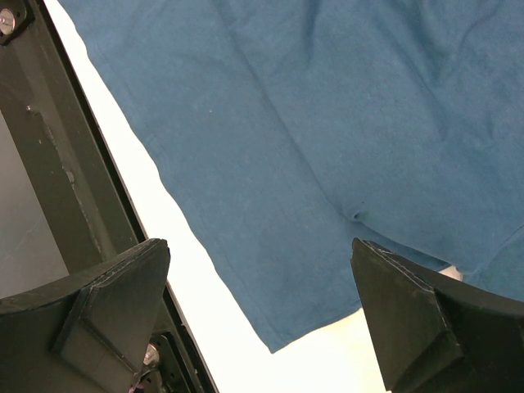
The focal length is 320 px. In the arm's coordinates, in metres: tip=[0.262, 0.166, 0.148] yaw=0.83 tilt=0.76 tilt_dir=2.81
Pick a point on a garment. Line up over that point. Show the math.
Garment: pixel (304, 127)
Going straight down, the gripper lands at: (314, 188)
Offset right in the image ≈ -0.009 m
Offset up in the image ≈ 0.053 m
Image right, in the arm's axes = (cos(yaw), sin(yaw)) = (cos(0.83), sin(0.83)) = (0.675, 0.738)
Image up, in the arm's axes = (-sin(yaw), cos(yaw)) = (-0.738, 0.675)
Move = offset right × image right + offset up × image up = -0.009 × (0.675, 0.738) + 0.053 × (-0.738, 0.675) = (-0.045, 0.029) m
Goal = tip + move = (0.262, 0.166) + (-0.045, 0.029) = (0.217, 0.195) m
Length of the move = √((-0.045)² + 0.029²) = 0.054 m
Already lined up (within 0.02 m)? 0.054 ≥ 0.02, so no
